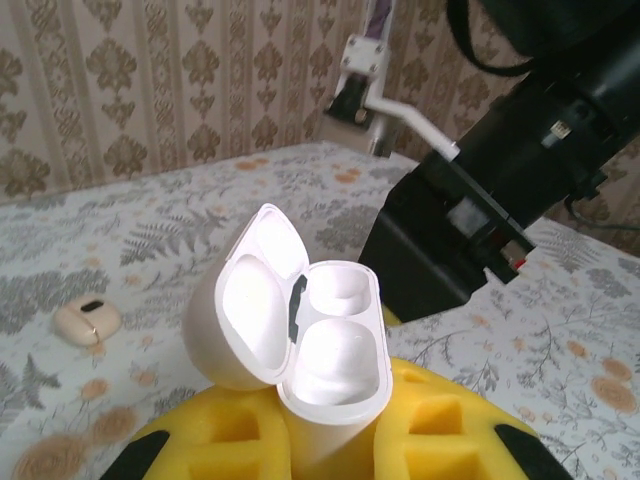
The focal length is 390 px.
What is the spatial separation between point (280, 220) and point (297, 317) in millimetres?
31

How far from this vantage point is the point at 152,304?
1.293 feet

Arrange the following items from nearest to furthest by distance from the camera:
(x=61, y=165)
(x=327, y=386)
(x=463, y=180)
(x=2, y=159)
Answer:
1. (x=327, y=386)
2. (x=463, y=180)
3. (x=2, y=159)
4. (x=61, y=165)

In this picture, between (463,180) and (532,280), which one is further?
(532,280)

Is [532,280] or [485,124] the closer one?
[485,124]

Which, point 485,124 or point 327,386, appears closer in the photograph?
point 327,386

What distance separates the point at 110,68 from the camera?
0.553 metres

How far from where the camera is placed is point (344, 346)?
0.267ft

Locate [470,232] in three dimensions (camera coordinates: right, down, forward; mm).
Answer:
(62, -3, 164)

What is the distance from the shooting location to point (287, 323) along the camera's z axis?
7.9 cm

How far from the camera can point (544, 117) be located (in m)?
0.169

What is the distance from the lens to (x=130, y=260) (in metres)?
0.445

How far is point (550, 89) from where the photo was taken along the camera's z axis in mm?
170

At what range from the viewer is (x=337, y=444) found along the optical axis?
65 mm

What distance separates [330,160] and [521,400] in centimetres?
55.7

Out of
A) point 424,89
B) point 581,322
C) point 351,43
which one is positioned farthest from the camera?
point 424,89

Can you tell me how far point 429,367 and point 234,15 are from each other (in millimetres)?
622

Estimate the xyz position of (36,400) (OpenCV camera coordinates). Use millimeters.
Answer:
(-219, 122, 294)

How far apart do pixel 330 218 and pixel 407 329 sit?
0.231 meters

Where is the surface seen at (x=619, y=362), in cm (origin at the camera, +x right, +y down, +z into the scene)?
(31.8, 13.1, 41.3)

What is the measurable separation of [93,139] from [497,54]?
2.353 feet

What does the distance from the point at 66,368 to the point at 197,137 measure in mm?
481

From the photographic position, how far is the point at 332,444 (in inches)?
2.57
